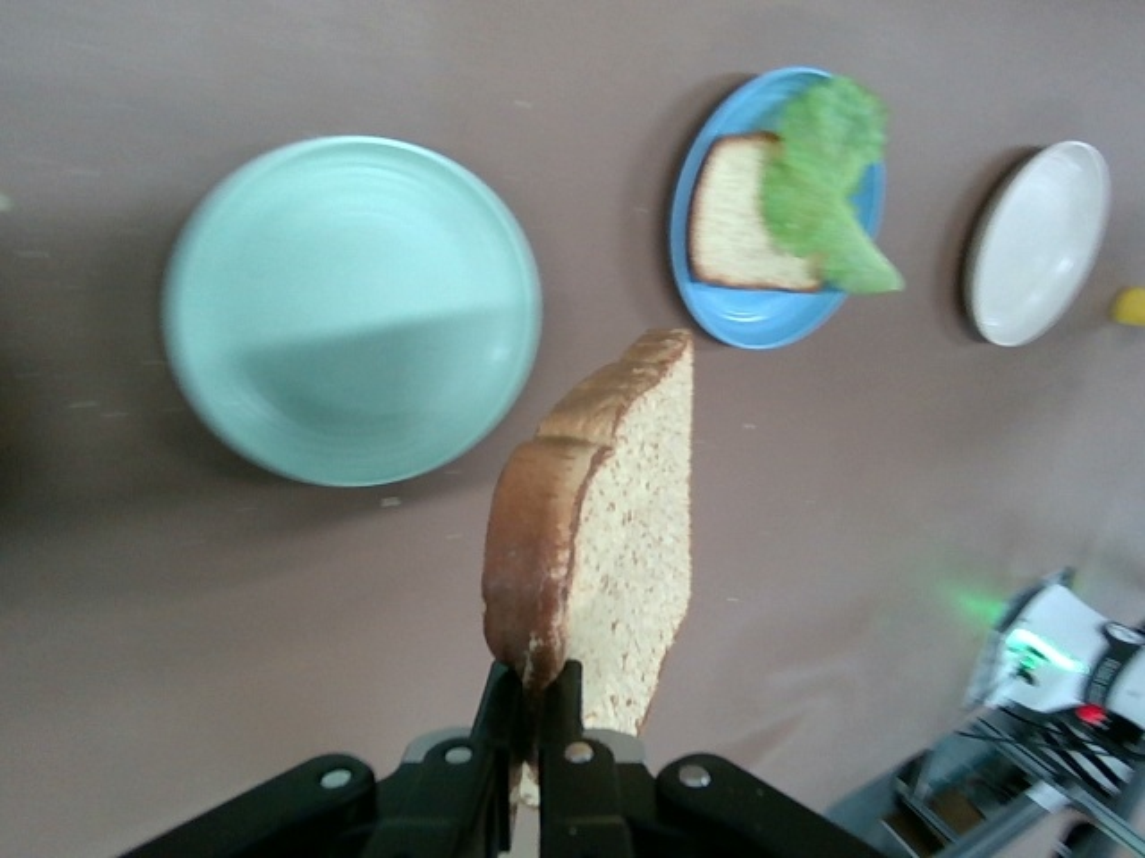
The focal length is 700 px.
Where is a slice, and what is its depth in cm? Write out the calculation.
Pixel: (734, 251)
Edge pixels: (754, 134), (754, 288)
Size in pixels = 288 − 134 = 154 px
Actual size ≈ 10.8 cm
Distance = focal length × actual size ÷ size in pixels = 700 × 10.8 ÷ 154 = 49.1 cm
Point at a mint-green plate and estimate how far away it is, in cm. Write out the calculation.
Pixel: (351, 299)
Edge pixels: (351, 136), (351, 485)
Size in pixels = 485 − 136 = 349 px
Actual size ≈ 19.9 cm
Distance = focal length × actual size ÷ size in pixels = 700 × 19.9 ÷ 349 = 39.9 cm
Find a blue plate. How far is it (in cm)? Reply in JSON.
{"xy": [741, 317], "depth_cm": 54.1}
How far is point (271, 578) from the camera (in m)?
0.45
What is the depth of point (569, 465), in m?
0.15
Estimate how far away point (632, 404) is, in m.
0.17
